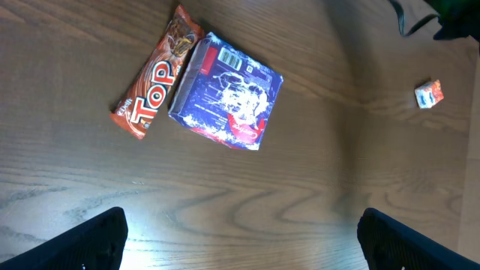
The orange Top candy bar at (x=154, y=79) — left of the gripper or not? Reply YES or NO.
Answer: YES.
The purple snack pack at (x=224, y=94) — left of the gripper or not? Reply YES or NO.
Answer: YES.
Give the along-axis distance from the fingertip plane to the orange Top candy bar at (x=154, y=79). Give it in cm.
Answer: 24.3cm.
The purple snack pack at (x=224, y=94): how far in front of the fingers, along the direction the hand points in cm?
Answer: 23.6cm.
